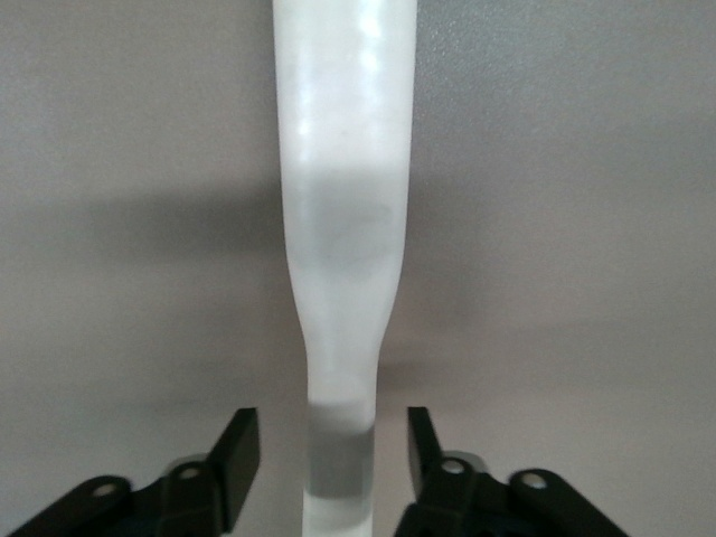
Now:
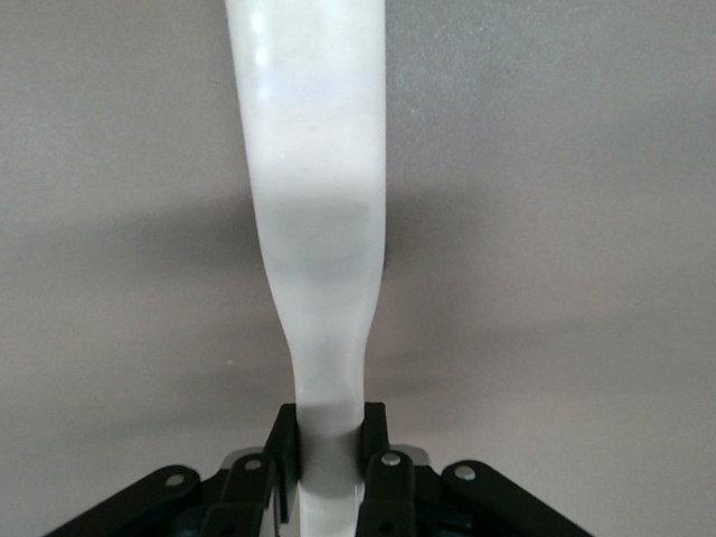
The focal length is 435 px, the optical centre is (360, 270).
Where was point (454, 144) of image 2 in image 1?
[571, 165]
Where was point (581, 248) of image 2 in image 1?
[673, 268]
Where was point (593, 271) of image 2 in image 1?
[681, 289]
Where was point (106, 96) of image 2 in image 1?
[246, 97]
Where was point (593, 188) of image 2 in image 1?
[693, 213]
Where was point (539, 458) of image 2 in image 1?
[607, 458]
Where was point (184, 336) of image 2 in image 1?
[288, 330]
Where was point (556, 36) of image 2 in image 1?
[681, 70]
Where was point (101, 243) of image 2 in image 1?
[219, 237]
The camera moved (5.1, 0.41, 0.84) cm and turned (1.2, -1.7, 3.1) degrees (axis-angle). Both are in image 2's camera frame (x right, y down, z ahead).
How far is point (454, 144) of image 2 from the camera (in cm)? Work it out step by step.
Same point in image 1: (571, 165)
Lens distortion: small
Without the rotation = (571, 165) rotated by (-1.2, 1.7, -3.1) degrees = (580, 161)
Disparity in x = 580 − 454 = 126 px
Pixels from centre = 580 − 360 = 220 px
Depth = (focal length × move right − pixels from centre × move ahead) / disparity = (435 × 5.1 − 220 × 0.84) / 126 = (2218.5 − 184.8) / 126 = 2033.7 / 126 = 16.1 cm
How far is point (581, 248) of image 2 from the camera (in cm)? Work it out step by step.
Same point in image 1: (673, 268)
Lens distortion: small
Without the rotation = (673, 268) rotated by (-1.2, 1.7, -3.1) degrees = (693, 260)
Disparity in x = 693 − 581 = 112 px
Pixels from centre = 693 − 360 = 333 px
Depth = (focal length × move right − pixels from centre × move ahead) / disparity = (435 × 5.1 − 333 × 0.84) / 112 = (2218.5 − 279.72) / 112 = 1938.78 / 112 = 17.3 cm
